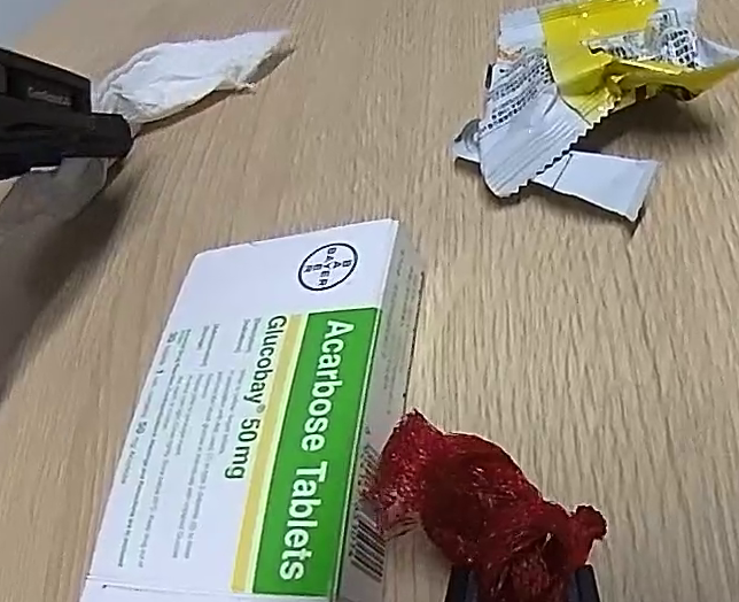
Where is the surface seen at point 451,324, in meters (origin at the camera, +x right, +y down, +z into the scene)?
(0.020, 0.006, 0.170)

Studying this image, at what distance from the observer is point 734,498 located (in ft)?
0.388

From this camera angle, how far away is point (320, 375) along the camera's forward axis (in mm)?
145

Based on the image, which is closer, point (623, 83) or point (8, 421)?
point (623, 83)

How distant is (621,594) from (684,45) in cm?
14.8

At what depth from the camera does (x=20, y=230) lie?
291 mm

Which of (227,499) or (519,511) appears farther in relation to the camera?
(227,499)

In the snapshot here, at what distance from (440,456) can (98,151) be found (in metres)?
0.210

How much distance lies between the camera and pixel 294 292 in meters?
0.164

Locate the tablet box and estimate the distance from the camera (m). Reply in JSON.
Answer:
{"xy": [271, 463], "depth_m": 0.136}

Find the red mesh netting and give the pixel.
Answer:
[500,509]

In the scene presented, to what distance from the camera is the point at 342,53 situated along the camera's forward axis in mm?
284

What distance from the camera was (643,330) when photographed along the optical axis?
0.150 meters

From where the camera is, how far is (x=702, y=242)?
161 mm

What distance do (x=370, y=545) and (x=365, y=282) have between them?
0.187 feet

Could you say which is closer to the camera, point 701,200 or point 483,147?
point 701,200

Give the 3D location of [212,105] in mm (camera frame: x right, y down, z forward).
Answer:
(-69, -84, 292)

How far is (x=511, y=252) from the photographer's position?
0.587ft

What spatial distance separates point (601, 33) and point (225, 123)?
0.147 meters
